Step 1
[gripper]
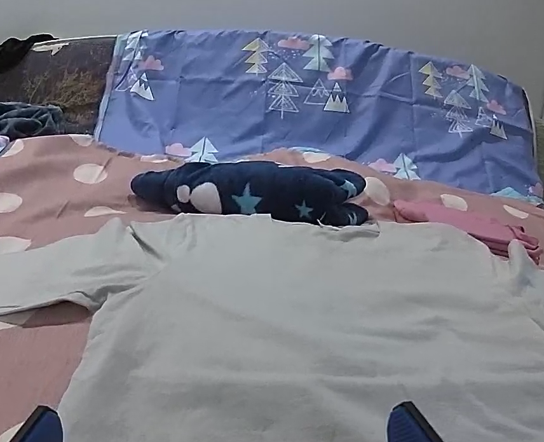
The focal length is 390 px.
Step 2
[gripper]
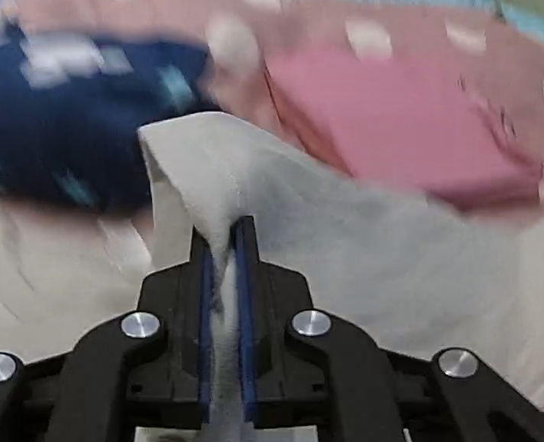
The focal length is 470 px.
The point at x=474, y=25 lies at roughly 706 mm from the camera.
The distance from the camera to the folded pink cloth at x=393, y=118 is 413 mm.
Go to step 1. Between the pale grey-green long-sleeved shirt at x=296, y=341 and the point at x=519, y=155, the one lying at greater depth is the point at x=519, y=155.
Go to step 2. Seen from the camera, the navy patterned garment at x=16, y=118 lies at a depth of 287 mm.
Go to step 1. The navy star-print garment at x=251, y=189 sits 605 mm from the camera.
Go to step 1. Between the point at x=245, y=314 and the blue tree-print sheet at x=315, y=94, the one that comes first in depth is the point at x=245, y=314.
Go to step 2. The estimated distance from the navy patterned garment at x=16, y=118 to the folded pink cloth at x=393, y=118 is 314 mm.
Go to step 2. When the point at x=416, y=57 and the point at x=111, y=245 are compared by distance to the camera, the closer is the point at x=111, y=245.
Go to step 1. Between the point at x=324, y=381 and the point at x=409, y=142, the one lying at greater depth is the point at x=409, y=142.
